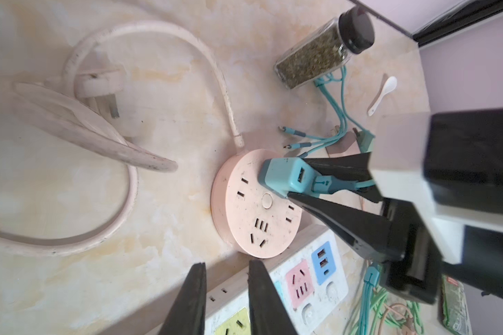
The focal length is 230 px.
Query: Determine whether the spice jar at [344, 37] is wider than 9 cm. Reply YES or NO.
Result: NO
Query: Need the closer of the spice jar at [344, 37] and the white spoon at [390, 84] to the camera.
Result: the spice jar
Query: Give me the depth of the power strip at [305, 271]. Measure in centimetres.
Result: about 24.3 cm
